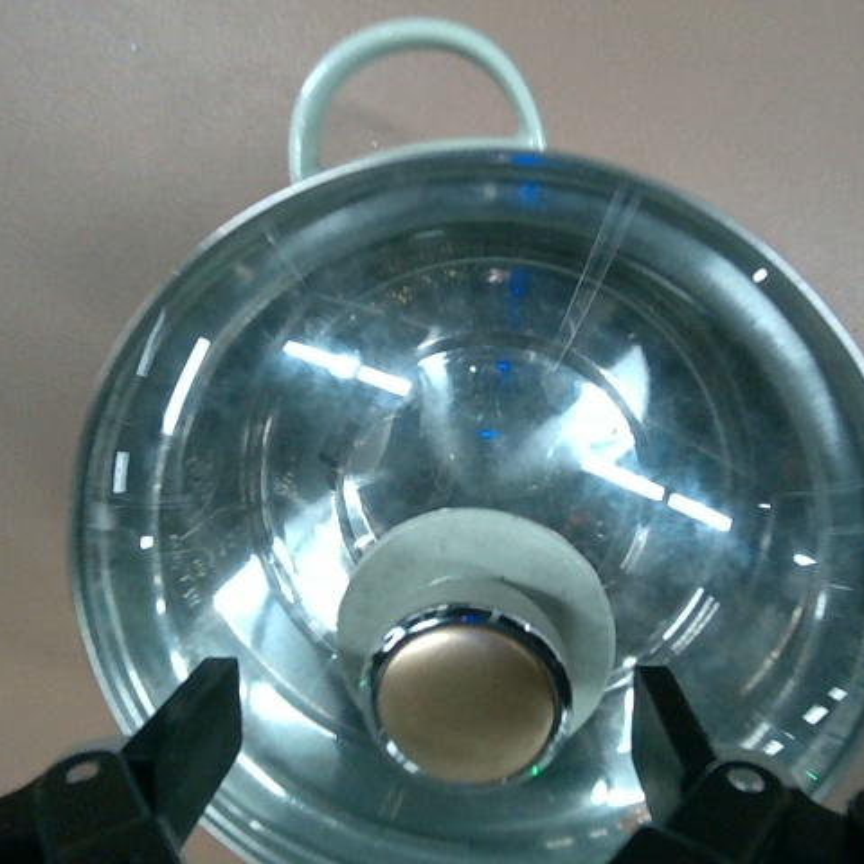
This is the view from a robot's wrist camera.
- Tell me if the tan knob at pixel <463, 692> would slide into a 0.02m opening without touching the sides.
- no
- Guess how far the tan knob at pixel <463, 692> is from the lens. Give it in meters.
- 0.140m
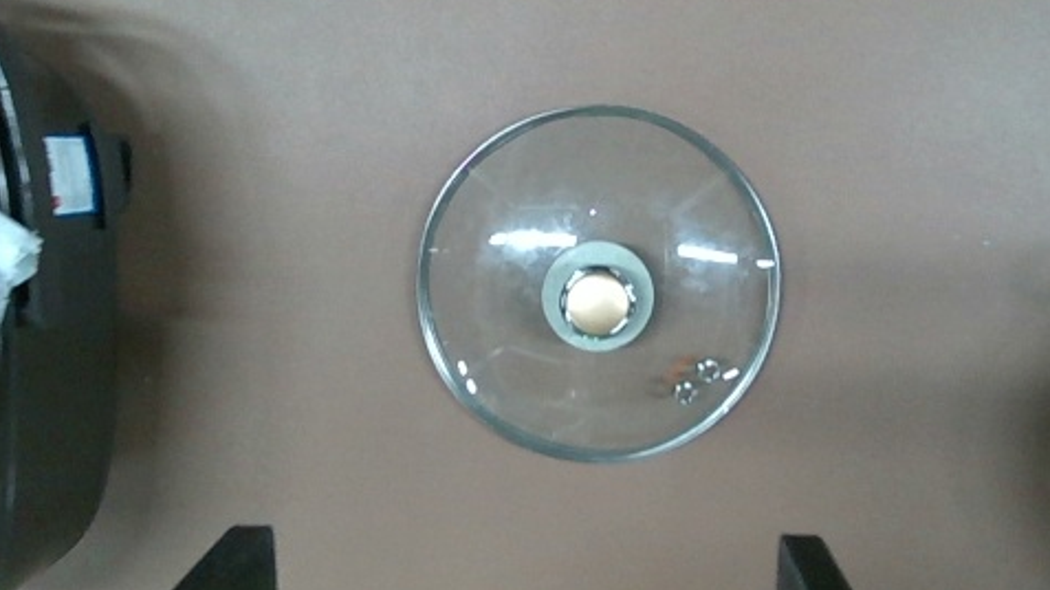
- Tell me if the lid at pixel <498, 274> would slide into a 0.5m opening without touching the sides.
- yes
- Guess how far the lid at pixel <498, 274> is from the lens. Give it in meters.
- 0.574m
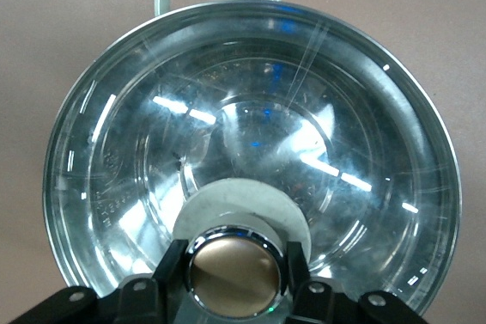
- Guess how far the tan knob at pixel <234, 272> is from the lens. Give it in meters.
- 0.137m
